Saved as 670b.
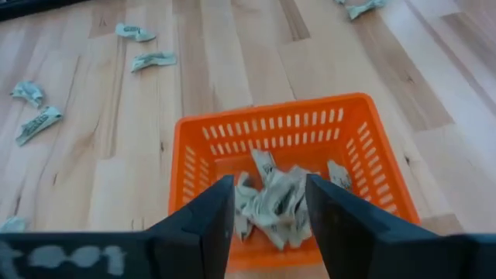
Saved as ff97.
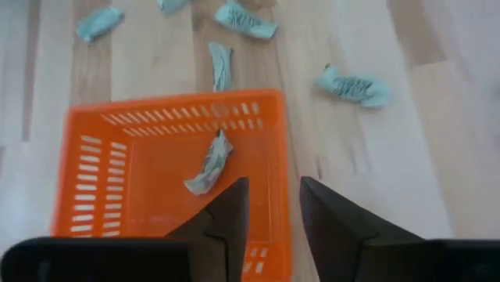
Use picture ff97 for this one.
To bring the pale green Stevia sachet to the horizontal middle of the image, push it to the right.
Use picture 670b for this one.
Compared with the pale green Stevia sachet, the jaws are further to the right in the image.
